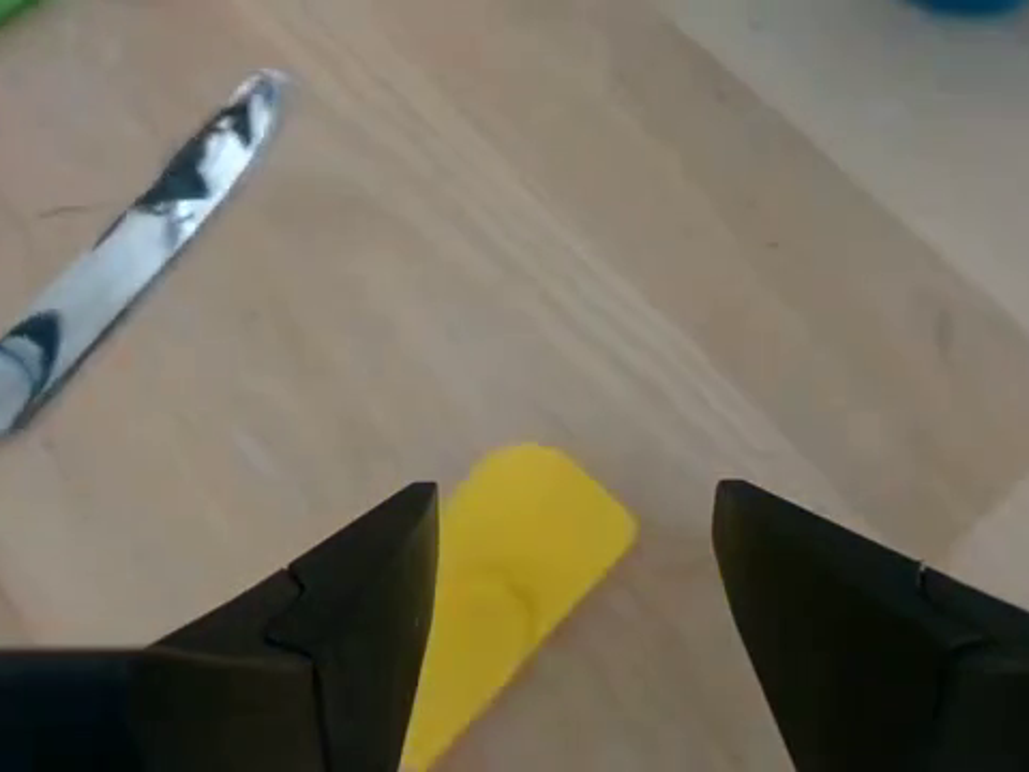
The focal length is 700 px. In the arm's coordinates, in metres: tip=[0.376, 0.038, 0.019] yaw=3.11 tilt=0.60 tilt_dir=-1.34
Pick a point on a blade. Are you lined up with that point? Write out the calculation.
Blade: pixel (28, 363)
Going straight down, the gripper lands at: (582, 512)
Error right in the image ≈ -0.120 m
Error up in the image ≈ 0.032 m
Image right, in the arm's axes = (cos(yaw), sin(yaw)) = (cos(3.11), sin(3.11)) = (-1.000, 0.032)
Image up, in the arm's axes = (-sin(yaw), cos(yaw)) = (-0.032, -1.000)
Move = error right × image right + error up × image up = -0.120 × (-1.000, 0.032) + 0.032 × (-0.032, -1.000) = (0.119, -0.036) m
Goal = tip + move = (0.376, 0.038) + (0.119, -0.036) = (0.495, 0.002) m
Length of the move = √(0.119² + (-0.036)²) = 0.124 m
Lined up (within 0.02 m)? 0.124 ≥ 0.02, so no
